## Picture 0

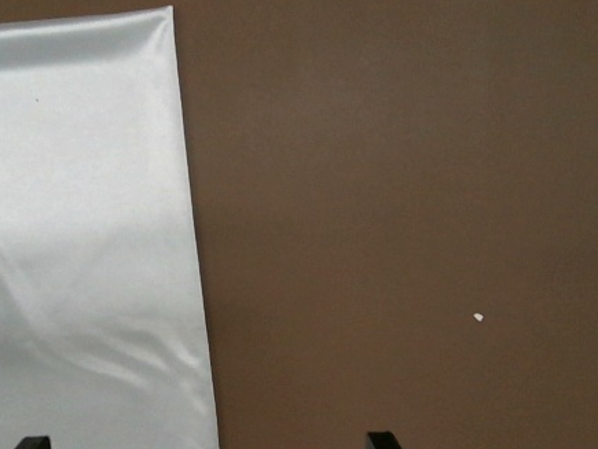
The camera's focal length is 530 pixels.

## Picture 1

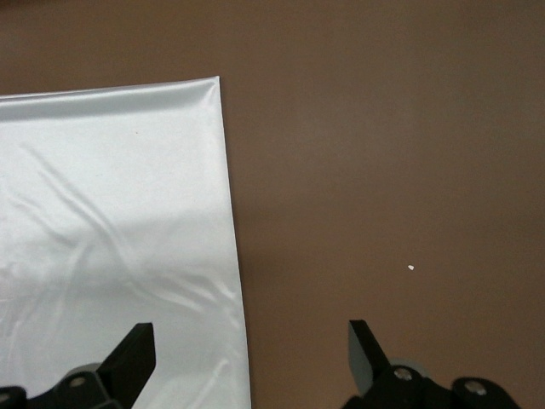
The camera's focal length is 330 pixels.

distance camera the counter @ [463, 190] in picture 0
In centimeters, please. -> 58.9
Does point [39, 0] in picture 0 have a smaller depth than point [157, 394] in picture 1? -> Yes.
